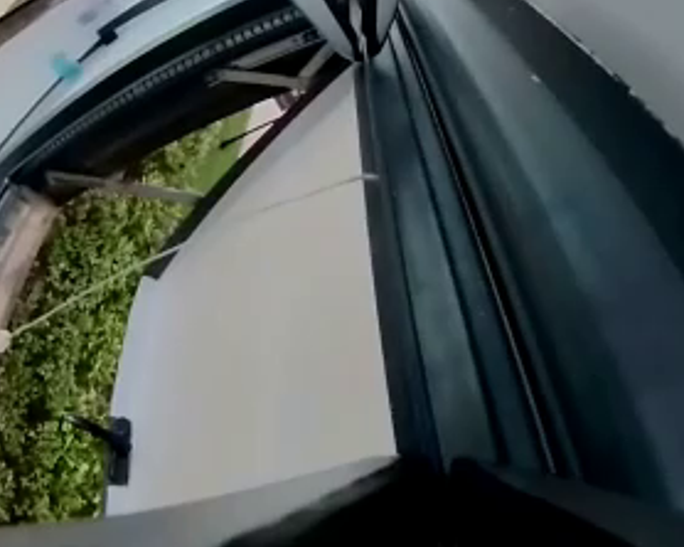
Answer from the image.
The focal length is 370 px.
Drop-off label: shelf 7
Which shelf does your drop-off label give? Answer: Shelf 7
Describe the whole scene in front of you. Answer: A large, pale, flat panel fills the middle of the view, with long dark frame-like strips running down its right side. On the left, green foliage shows through a gap crossed by metal arms and a thin, light-coloured cord. Dark shapes sit along the bottom edge, and the wide-angle lens makes the view look curved and tilted.
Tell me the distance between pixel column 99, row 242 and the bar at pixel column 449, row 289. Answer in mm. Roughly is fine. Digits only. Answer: 4615
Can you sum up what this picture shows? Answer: A tilted wide-angle view of a pale panel beside dark frame strips, with metal arms and green foliage on the left.
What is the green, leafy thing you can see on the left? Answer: Bushes or a hedge
